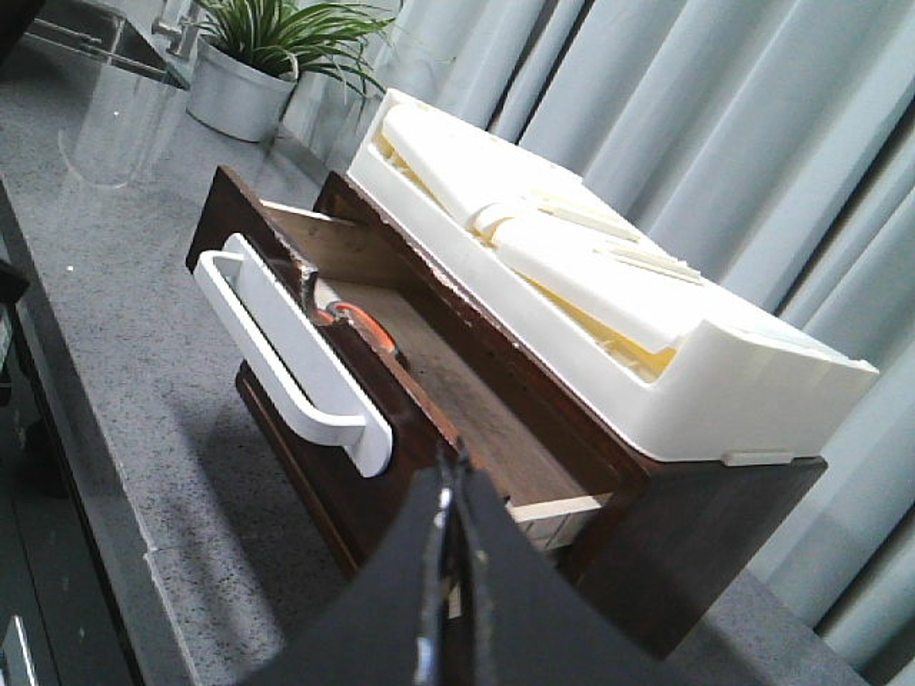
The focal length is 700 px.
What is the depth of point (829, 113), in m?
0.801
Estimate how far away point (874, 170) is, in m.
0.767
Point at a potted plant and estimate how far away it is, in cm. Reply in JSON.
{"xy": [255, 46], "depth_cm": 125.9}
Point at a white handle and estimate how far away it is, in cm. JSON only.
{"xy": [290, 358], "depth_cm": 38.0}
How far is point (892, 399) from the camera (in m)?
0.672
